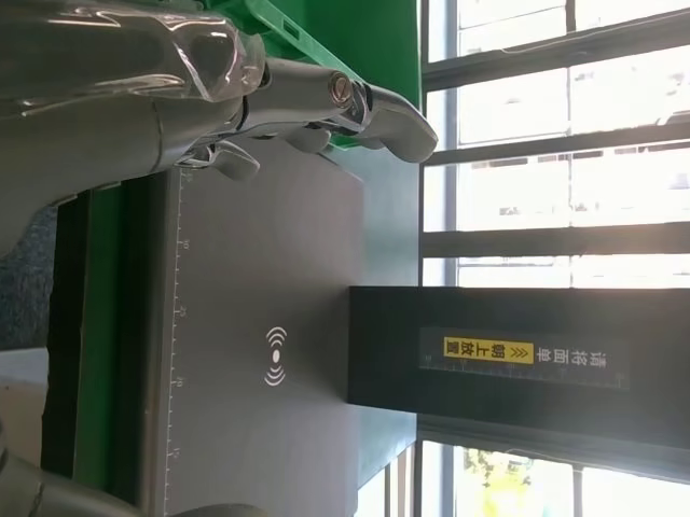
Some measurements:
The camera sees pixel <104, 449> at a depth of 0.26 m.
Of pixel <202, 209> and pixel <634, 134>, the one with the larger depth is pixel <634, 134>.
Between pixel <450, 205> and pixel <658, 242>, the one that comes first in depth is pixel <658, 242>.
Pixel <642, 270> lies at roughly 2.74 m from the camera.
